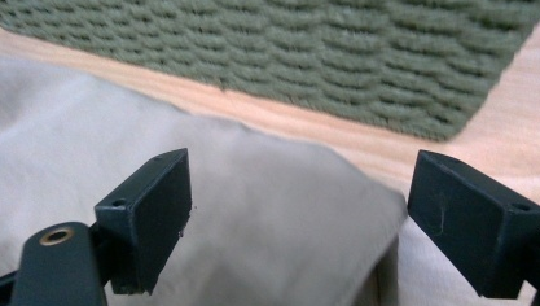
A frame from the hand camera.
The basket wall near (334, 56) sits 13.2 cm from the camera.
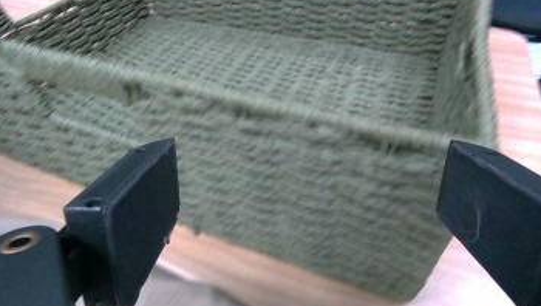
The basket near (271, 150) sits 14.2 cm from the camera.
